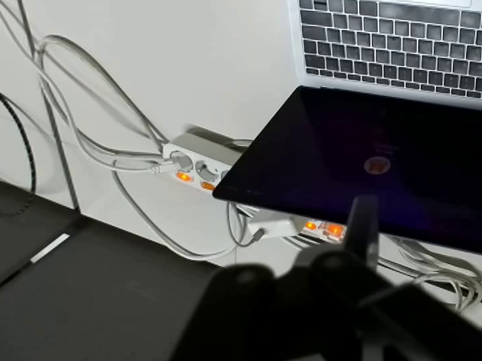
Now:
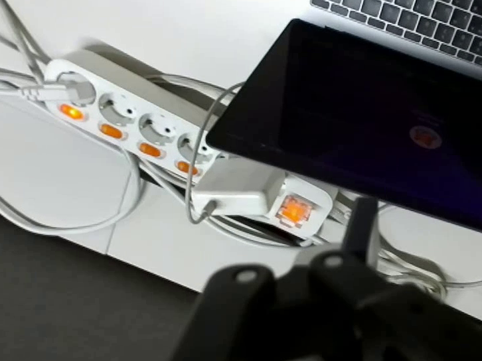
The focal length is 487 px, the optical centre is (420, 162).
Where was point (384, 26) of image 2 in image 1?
[360, 78]
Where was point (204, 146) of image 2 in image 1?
hidden
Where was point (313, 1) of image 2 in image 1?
[307, 71]
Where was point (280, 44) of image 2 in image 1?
[285, 106]
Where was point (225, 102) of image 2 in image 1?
hidden
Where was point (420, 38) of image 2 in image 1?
[389, 82]
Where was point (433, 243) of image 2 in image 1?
hidden
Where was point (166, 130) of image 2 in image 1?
hidden
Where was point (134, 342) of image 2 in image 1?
hidden
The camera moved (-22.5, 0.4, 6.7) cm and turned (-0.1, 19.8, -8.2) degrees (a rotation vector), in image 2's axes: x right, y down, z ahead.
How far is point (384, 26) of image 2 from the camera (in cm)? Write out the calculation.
Match in image 1: (360, 78)
Lens distortion: small
Without the rotation = (360, 78) rotated by (0.1, -19.8, 8.2) degrees = (189, 47)
Parallax in x = 189 − 384 = -195 px
Pixels from centre = 189 − 420 = -231 px
Depth = (focal length × move right − pixels from centre × move ahead) ÷ parallax = (487 × (-22.5) − (-231) × 6.7) ÷ (-195) = (-10957.5 − (-1547.7)) ÷ (-195) = -9409.8 ÷ (-195) = 48.3 cm
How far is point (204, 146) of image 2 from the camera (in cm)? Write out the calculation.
Match in image 1: hidden, so can't triangulate
Depth by eye ≈ 54.5 cm
